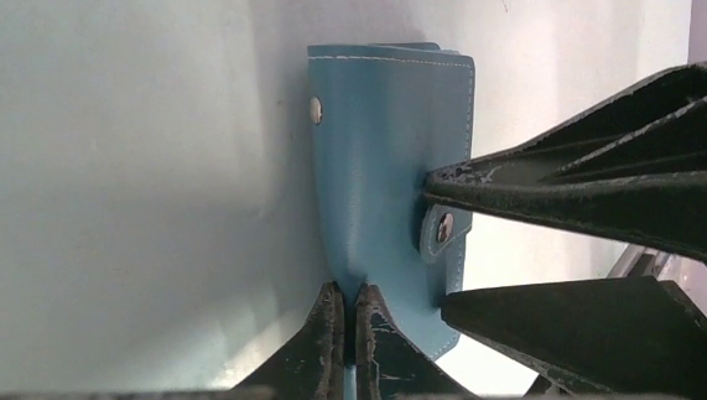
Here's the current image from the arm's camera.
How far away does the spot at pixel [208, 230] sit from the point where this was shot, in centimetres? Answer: 13 cm
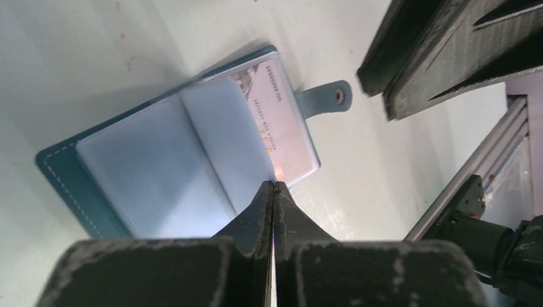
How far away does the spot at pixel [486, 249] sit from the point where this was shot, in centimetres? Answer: 32 cm
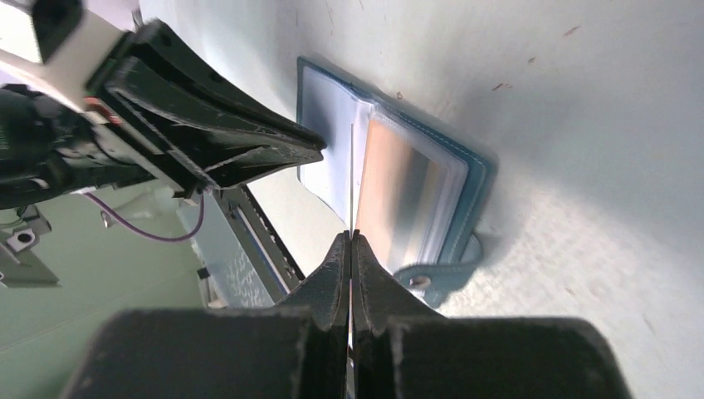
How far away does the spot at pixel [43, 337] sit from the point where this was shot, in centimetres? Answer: 146 cm
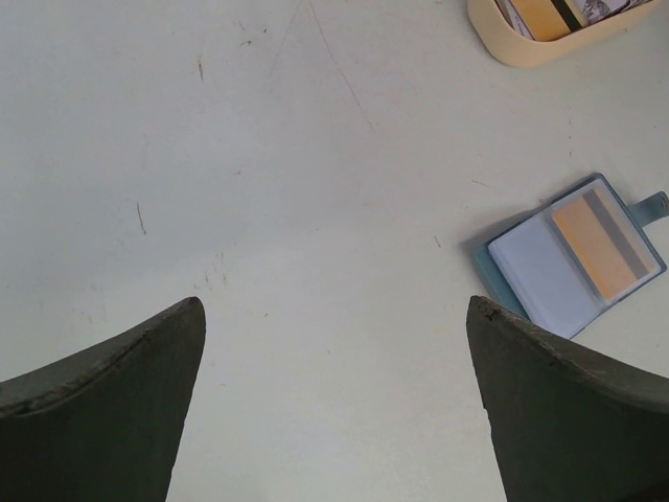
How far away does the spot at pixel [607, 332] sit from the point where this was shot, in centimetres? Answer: 38 cm
